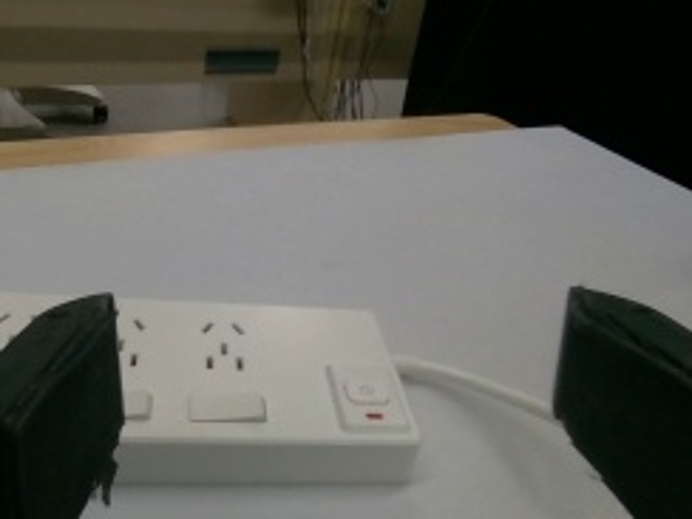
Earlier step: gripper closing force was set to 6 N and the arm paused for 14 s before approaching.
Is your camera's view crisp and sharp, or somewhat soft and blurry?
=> Somewhat soft and blurry
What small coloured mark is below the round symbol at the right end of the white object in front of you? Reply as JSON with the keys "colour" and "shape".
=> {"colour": "red", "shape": "rectangle"}
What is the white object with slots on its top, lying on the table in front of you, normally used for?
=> Powering several electrical devices
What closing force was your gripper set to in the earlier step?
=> 6 N
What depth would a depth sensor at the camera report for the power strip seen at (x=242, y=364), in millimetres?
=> Approximately 259 millimeters
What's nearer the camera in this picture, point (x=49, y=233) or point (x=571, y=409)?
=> Point (x=571, y=409)
